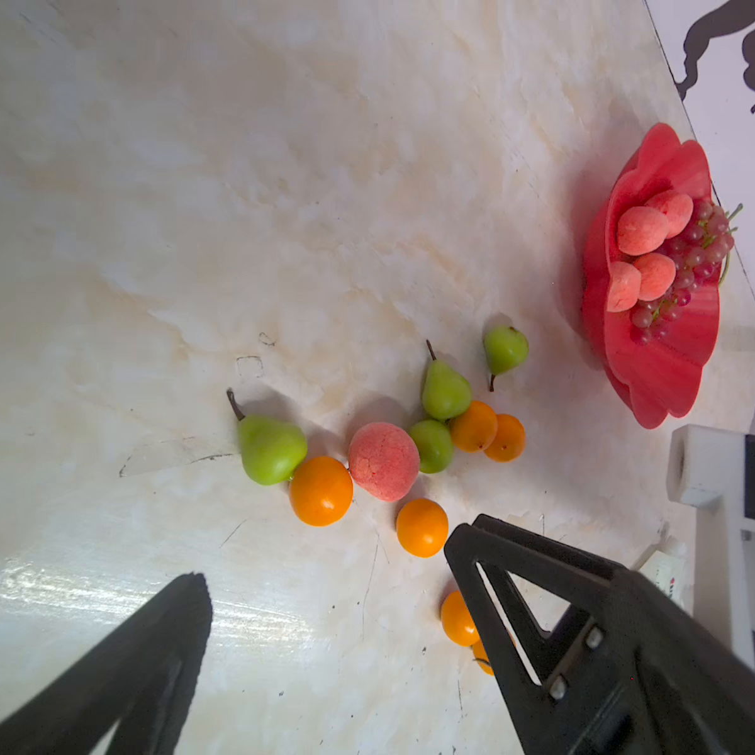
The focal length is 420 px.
The separation between the fingertips and the red bowl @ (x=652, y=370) measures 434 millimetres.
The separation between the fingertips and the orange @ (x=320, y=486) measures 124 millimetres.
